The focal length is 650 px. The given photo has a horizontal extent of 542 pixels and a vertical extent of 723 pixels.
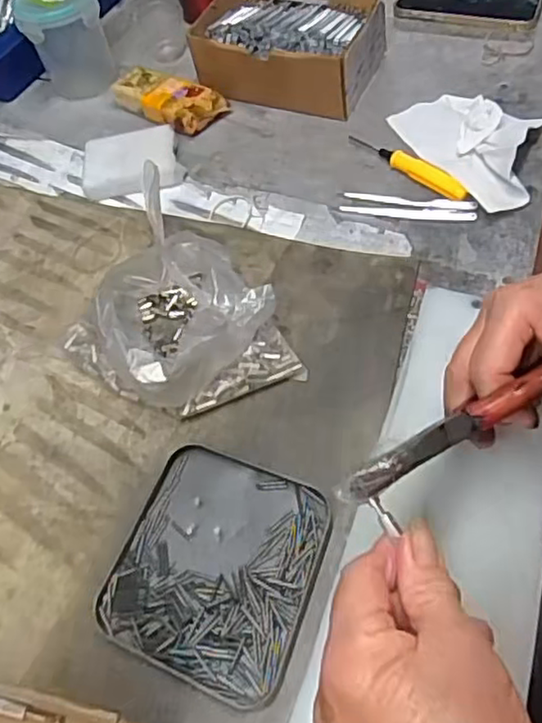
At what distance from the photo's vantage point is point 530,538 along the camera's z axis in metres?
0.358

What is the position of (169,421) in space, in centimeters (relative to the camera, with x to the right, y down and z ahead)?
(-6.3, 3.0, 43.1)

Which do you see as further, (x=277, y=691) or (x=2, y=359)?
(x=2, y=359)

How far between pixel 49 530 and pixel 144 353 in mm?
109

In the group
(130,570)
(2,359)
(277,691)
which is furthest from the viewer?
(2,359)

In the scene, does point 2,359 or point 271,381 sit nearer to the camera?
point 271,381

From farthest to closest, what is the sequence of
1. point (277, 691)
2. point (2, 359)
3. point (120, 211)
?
point (120, 211) > point (2, 359) > point (277, 691)

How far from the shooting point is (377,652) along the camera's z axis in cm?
26.0

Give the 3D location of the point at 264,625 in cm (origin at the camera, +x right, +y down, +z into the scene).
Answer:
(-0.2, 11.9, 36.5)

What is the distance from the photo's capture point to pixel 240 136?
0.557 meters

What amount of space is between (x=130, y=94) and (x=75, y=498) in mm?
360

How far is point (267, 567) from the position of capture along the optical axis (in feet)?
1.236

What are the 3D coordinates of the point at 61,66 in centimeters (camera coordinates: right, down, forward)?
(-21.4, -29.9, 60.7)

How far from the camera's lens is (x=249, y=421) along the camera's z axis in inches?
16.68

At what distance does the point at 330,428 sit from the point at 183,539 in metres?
0.102

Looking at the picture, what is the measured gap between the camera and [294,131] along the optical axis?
546 mm

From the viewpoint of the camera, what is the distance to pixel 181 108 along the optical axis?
0.546m

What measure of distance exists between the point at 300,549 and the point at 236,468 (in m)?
0.058

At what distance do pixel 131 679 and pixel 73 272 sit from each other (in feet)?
0.886

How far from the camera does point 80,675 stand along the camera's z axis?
1.217 feet

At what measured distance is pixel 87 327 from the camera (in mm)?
464

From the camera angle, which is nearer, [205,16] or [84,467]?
[84,467]

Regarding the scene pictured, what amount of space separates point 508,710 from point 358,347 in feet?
0.725
